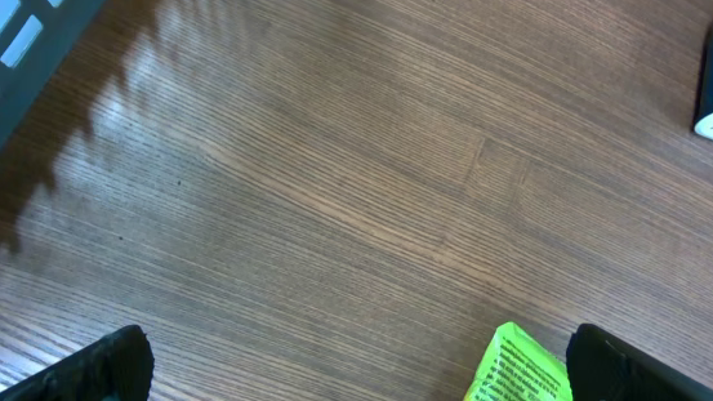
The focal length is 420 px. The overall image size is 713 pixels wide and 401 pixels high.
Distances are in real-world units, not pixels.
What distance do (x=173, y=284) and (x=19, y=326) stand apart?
0.080 m

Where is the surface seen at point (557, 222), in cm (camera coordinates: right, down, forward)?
(14.2, 1.6, 29.1)

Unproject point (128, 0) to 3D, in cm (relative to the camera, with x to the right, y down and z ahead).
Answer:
(-14.1, -12.4, 26.0)

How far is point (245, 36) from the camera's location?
0.269 m

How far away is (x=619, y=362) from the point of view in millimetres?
74

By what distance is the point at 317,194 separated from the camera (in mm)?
264

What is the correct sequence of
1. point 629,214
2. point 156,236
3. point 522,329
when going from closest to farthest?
point 156,236
point 522,329
point 629,214

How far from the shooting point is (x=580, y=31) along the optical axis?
1.034 ft

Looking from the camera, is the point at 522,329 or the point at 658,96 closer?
the point at 522,329

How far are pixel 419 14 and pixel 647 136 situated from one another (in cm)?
19.7

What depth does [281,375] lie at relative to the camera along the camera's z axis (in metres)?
0.247

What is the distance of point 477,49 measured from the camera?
298 millimetres

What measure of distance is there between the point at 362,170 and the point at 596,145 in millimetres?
177

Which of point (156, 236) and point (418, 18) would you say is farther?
point (418, 18)

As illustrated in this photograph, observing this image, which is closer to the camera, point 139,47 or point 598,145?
point 139,47

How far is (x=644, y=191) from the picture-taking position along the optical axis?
0.307 meters

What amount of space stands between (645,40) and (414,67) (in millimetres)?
196

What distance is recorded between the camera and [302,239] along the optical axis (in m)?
0.259

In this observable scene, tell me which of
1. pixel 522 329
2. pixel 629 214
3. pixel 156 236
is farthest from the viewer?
pixel 629 214

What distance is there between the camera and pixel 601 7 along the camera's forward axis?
32.2 cm

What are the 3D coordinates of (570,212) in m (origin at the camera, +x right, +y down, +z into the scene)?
(0.152, 0.008, 0.294)

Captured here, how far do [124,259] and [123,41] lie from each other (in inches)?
5.19

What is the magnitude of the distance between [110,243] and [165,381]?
3.33 inches
